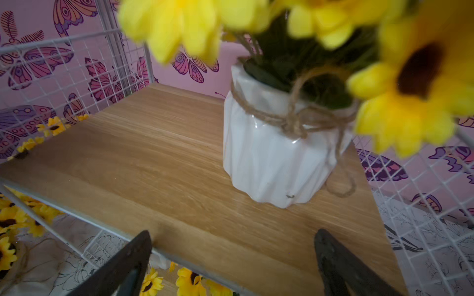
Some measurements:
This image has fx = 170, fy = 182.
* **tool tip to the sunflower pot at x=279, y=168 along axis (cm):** 2
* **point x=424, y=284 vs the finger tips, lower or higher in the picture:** lower
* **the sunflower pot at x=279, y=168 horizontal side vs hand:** right
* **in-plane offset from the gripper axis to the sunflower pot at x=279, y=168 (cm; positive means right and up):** 3, 3
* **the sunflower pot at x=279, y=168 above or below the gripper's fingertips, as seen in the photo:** above
